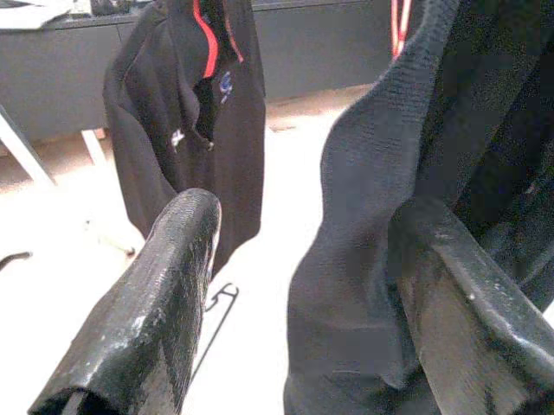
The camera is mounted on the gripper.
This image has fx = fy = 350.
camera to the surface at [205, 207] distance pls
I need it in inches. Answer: 3.5
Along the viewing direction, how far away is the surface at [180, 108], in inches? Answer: 17.7
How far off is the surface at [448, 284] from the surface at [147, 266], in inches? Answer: 2.3
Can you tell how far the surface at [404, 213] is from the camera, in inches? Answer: 3.4
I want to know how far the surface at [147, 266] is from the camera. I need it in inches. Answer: 2.5
